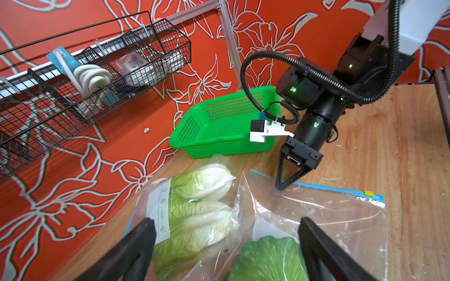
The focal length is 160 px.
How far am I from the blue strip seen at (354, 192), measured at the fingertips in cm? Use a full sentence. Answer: The distance from the fingertips to the blue strip seen at (354, 192) is 34.2 centimeters.
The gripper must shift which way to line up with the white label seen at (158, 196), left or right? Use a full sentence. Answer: Relative to my fingers, the white label seen at (158, 196) is on my left.
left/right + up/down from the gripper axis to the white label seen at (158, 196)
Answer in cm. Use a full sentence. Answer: The sideways and vertical offset from the gripper's axis to the white label seen at (158, 196) is 15.2 centimeters to the left and 17.9 centimeters down.
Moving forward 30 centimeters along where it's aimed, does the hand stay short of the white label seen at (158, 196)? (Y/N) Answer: N.
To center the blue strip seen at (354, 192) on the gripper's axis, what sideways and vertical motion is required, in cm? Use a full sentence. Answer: To center the blue strip seen at (354, 192) on the tool axis, the gripper moves 25.4 centimeters to the right and 15.1 centimeters down.
